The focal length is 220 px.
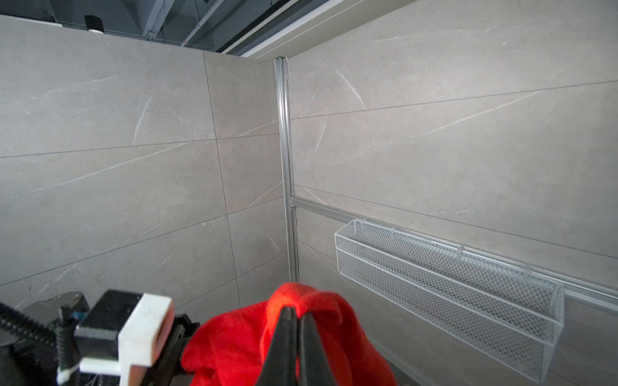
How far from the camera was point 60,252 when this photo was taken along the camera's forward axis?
0.530 meters

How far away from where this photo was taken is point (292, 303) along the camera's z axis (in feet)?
0.305

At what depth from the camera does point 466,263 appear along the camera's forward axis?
48.6 cm

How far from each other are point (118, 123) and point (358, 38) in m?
0.672

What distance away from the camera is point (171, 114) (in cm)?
63.7

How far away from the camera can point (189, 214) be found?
2.335 ft

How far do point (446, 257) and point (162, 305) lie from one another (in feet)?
1.919

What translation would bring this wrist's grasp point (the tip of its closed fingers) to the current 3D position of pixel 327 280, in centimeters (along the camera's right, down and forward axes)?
(13.1, 29.0, 80.0)

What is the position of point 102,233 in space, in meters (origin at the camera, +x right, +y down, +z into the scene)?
(-0.518, 0.100, 0.575)

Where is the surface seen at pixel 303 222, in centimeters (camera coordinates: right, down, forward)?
(3.1, 12.2, 94.1)

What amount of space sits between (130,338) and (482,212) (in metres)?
0.602

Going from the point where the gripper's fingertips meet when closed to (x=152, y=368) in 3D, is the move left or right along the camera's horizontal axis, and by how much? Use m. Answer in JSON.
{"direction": "left", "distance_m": 0.118}

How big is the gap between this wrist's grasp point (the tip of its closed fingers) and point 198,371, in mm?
148

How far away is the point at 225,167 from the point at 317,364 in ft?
2.489

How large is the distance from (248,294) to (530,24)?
1.045 m

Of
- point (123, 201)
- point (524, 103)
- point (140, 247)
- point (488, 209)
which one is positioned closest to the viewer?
point (524, 103)

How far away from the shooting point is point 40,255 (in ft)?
1.668

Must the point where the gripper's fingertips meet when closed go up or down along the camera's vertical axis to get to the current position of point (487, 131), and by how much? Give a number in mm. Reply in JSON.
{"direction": "up", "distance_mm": 164}

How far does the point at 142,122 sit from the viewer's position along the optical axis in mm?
596

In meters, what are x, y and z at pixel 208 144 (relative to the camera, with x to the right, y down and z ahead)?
(-0.292, -0.151, 0.715)

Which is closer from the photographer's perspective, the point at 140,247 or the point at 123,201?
the point at 123,201

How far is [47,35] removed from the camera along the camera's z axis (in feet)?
1.533

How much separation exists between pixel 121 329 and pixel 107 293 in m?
0.030

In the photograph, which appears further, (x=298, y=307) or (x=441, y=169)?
(x=441, y=169)

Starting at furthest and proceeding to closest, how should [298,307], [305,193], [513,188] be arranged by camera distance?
[305,193] → [513,188] → [298,307]

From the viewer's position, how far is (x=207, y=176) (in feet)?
2.395

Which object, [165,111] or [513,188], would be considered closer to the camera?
[513,188]
